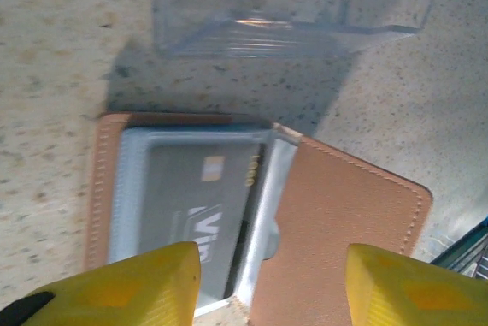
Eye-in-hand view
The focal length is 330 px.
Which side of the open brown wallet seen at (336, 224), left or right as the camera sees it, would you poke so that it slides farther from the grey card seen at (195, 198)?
left

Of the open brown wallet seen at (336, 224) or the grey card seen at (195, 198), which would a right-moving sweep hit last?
the open brown wallet

